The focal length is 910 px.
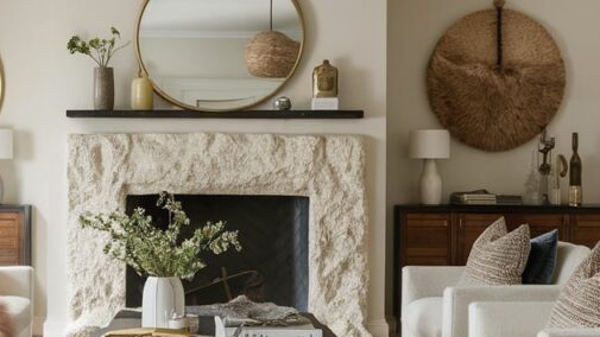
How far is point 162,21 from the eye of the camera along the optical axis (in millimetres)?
5657

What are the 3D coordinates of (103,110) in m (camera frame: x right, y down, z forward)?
(-1.21, -0.36, 5.51)

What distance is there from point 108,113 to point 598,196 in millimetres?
3351

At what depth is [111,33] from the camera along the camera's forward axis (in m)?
5.65

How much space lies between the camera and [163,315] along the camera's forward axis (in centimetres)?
366

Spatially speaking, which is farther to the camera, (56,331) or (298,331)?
(56,331)

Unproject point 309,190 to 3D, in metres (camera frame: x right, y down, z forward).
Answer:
(0.06, 0.14, 5.67)

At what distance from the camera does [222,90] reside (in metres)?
5.72

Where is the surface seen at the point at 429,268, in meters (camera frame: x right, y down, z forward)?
(0.67, 0.53, 4.81)

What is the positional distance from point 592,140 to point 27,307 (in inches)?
156

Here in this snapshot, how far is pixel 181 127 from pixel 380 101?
1.27 meters

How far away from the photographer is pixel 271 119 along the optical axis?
568 cm

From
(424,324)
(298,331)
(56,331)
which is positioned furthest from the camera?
(56,331)

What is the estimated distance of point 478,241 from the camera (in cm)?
457

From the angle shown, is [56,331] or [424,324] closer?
[424,324]

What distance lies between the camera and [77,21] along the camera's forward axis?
562cm

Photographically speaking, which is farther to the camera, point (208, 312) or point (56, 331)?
point (56, 331)

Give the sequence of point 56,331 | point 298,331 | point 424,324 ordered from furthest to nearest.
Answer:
point 56,331, point 424,324, point 298,331

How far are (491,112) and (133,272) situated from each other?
8.59ft

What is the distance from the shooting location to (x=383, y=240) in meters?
5.81

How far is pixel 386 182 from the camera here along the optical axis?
20.0 ft

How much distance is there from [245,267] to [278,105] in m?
1.08

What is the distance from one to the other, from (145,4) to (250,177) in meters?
1.26
